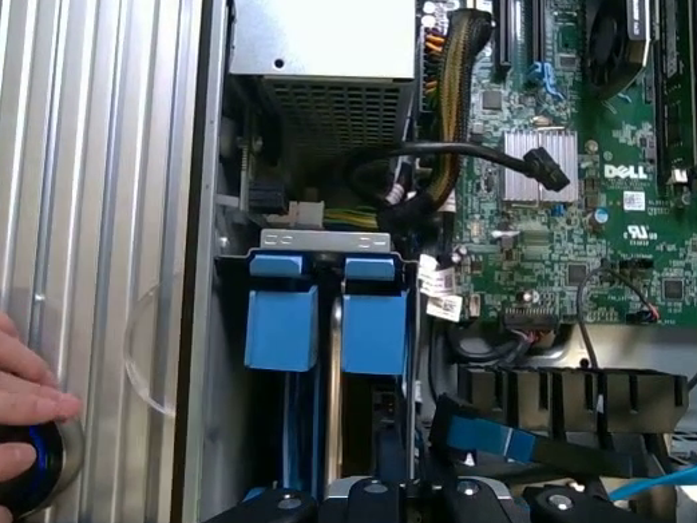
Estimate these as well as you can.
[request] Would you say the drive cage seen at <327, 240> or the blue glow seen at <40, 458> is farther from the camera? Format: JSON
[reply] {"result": "blue glow"}
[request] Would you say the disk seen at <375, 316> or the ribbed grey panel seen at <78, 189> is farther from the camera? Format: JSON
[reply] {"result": "ribbed grey panel"}
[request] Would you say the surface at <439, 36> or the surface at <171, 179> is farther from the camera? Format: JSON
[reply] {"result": "surface at <171, 179>"}
